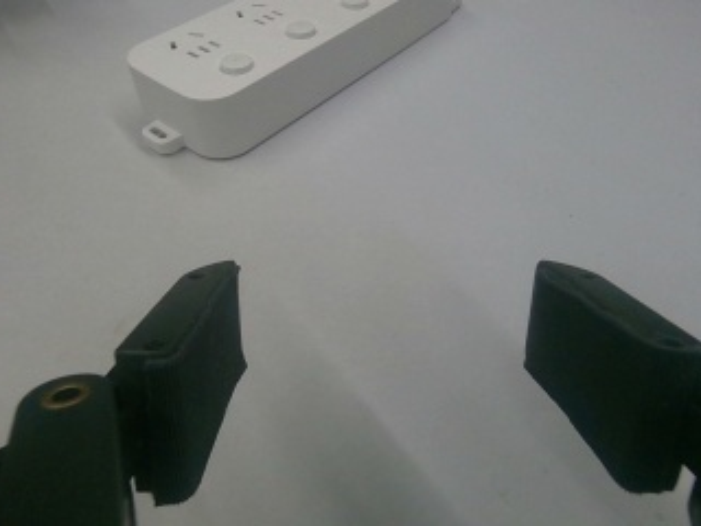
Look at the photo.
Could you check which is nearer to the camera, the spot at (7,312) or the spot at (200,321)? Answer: The spot at (200,321).
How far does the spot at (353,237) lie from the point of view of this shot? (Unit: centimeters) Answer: Approximately 19.0 centimetres.
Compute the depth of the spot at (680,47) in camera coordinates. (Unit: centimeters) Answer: Approximately 29.4 centimetres.
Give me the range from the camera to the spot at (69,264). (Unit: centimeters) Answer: Approximately 17.7 centimetres.
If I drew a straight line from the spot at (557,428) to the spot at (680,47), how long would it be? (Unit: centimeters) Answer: Approximately 27.2 centimetres.
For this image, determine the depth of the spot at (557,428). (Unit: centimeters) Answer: Approximately 14.5 centimetres.
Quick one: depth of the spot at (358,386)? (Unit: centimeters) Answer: Approximately 15.1 centimetres.
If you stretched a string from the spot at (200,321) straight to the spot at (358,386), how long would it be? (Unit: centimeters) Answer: Approximately 8.5 centimetres.
